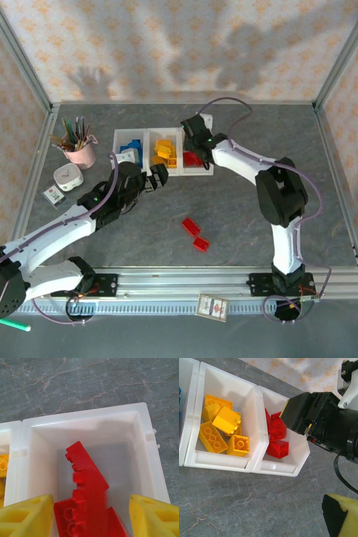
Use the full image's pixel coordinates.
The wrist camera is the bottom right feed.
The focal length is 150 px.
Query: Alignment to the white bracket located at (354, 384), two components please: lateral and vertical. Answer in centimeters. Just the number. Use signs: + is right and down.
Result: (13.6, -6.4)
Query: how far ahead of the gripper tips is the white bracket located at (354, 384) along its axis
Answer in centimeters. Just the number.
Result: 14.1
